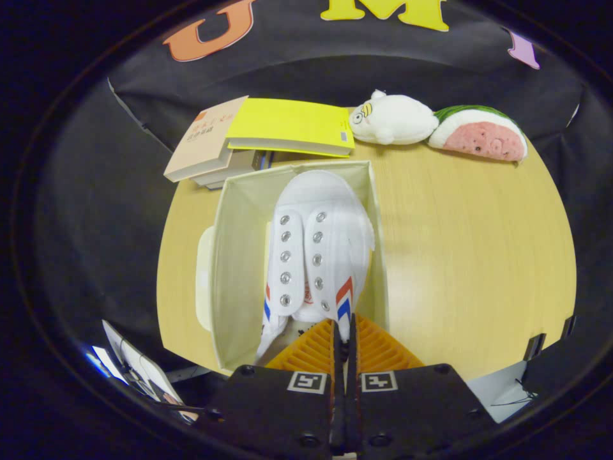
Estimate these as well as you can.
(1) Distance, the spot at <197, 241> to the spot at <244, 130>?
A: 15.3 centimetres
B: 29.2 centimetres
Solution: B
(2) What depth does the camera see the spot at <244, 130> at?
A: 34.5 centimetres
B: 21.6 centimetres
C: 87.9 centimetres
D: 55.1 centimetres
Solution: A
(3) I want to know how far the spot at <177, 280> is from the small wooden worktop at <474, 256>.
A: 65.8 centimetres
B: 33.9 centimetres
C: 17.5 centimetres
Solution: A
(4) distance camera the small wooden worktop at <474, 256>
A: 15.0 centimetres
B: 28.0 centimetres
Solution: B
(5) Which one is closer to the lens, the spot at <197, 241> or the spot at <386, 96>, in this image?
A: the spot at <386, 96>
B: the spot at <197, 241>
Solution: A
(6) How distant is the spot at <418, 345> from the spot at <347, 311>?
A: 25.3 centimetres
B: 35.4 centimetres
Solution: A
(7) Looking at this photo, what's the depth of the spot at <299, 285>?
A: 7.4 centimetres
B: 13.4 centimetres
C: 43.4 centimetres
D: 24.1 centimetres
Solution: B
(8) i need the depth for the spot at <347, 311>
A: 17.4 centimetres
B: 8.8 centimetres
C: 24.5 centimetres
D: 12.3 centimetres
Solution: D
